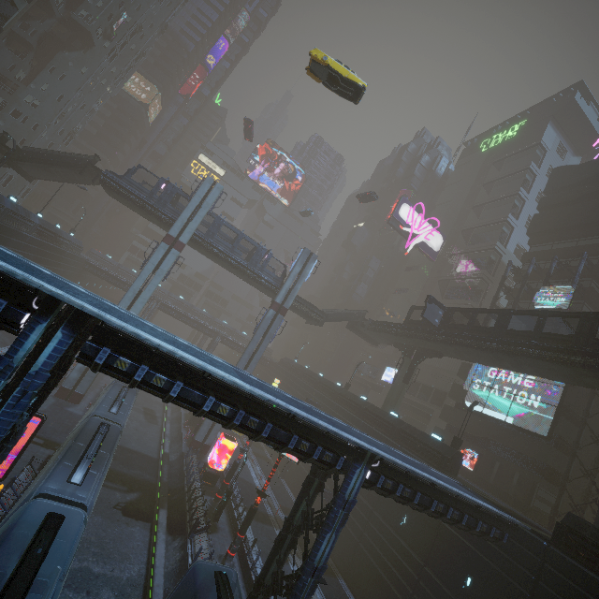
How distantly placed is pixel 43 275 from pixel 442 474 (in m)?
25.0

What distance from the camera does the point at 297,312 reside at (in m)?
42.4

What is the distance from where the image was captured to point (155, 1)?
51938mm

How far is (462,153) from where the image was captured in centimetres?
7669

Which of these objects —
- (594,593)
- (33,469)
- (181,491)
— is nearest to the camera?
(594,593)

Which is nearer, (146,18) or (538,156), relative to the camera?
(146,18)

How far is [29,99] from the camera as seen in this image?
4544 centimetres

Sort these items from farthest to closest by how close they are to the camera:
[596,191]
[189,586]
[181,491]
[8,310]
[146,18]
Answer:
[146,18], [596,191], [181,491], [189,586], [8,310]

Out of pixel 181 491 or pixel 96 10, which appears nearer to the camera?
pixel 181 491

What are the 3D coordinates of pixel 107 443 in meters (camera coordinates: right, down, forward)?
(-11.77, 8.79, 18.33)

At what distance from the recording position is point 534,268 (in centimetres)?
3791

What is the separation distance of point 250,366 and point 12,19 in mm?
50023

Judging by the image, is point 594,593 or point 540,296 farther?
point 540,296

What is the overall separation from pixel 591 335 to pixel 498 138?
64.6 m

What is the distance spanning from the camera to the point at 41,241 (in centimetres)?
3434

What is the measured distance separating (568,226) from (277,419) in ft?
149

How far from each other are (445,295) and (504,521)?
43.3 m

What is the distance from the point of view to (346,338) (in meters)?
74.9

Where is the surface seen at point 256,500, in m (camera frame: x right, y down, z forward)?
(-2.97, 14.01, 20.91)

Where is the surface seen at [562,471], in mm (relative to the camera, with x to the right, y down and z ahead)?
(24810, 16173, 28203)

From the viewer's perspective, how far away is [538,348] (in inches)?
918

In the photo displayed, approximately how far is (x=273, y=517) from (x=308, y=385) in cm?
2011

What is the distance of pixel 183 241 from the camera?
108 ft
